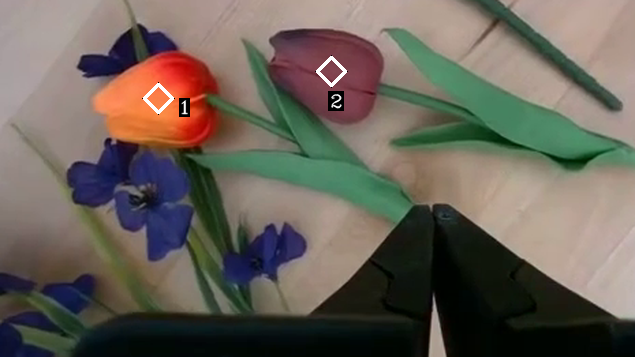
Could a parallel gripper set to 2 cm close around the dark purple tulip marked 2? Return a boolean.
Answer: False
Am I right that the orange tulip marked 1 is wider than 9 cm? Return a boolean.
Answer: False
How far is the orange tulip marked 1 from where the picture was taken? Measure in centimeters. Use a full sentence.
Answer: The camera's distance to the orange tulip marked 1 comes out to 15.7 cm.
